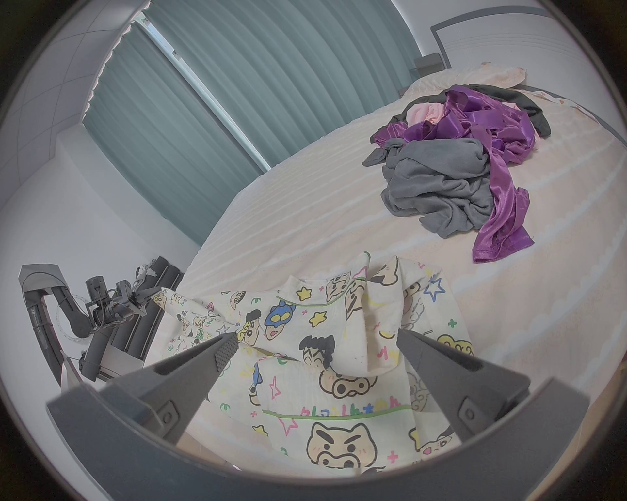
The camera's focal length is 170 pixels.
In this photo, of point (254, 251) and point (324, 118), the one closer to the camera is point (254, 251).
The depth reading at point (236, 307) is 11.6 inches.
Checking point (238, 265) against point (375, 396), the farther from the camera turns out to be point (238, 265).
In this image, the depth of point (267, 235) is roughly 17.3 inches.
